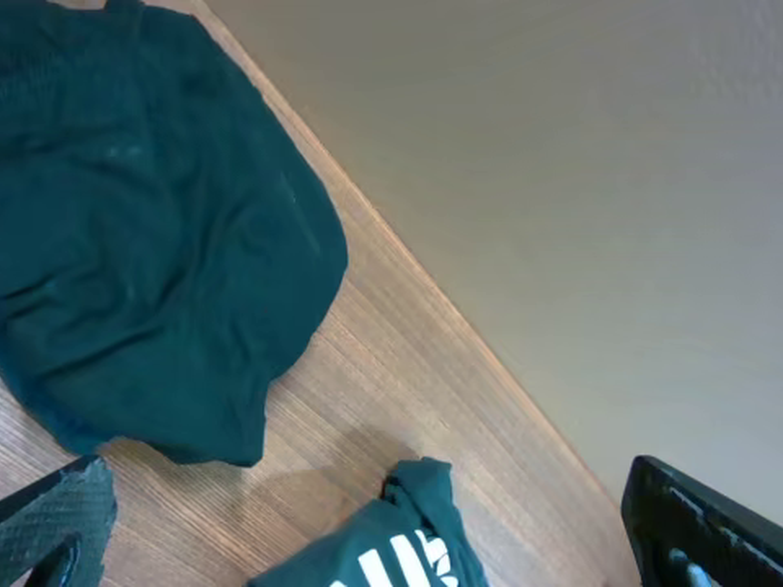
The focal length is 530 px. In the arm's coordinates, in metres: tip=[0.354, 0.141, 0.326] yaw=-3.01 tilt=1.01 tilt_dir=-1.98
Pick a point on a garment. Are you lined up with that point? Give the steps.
Garment: pixel (87, 185)
Where the gripper would land, going straight down: (33, 482)
Offset right in the image: about -0.022 m (as if seen from straight overhead; perspective puts the point's pixel right of the landing spot)
Offset up in the image: about 0.162 m
Image right, in the arm's axes = (cos(yaw), sin(yaw)) = (cos(-3.01), sin(-3.01)) = (-0.991, -0.131)
Image up, in the arm's axes = (-sin(yaw), cos(yaw)) = (0.131, -0.991)
Move = offset right * image right + offset up * image up = -0.022 * (-0.991, -0.131) + 0.162 * (0.131, -0.991) = (0.043, -0.158) m
Target = tip + move = (0.354, 0.141) + (0.043, -0.158) = (0.397, -0.017) m
Distance to move = sqrt(0.043^2 + (-0.158)^2) = 0.164 m
Lined up (within 0.02 m)? 0.164 >= 0.02, so no
